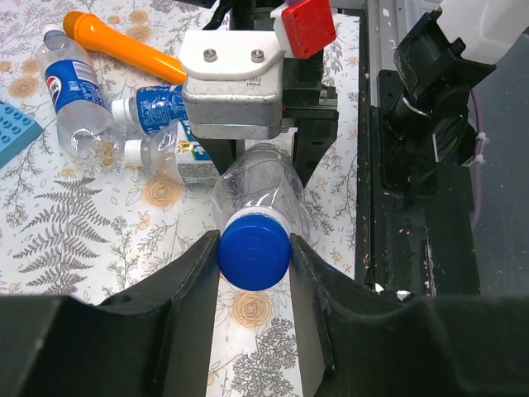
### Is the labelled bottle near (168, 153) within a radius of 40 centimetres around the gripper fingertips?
Yes

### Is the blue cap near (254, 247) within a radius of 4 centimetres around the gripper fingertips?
Yes

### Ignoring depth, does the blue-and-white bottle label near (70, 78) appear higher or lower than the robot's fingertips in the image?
Higher

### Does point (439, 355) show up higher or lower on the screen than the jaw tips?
Lower

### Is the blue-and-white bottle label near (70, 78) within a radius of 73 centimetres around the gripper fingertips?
Yes

